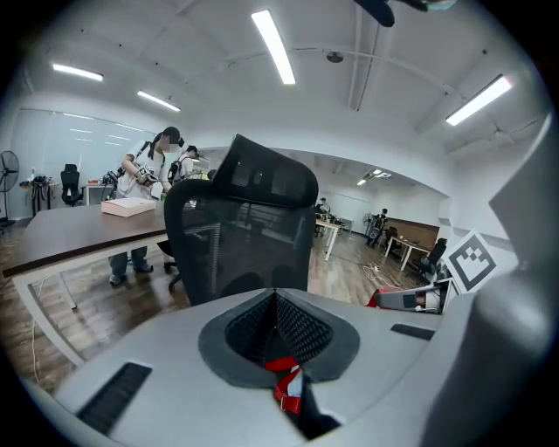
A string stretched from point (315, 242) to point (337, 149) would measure 2.57 m.
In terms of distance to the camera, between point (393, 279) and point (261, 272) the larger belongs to point (393, 279).
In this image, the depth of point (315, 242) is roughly 3.86 m.
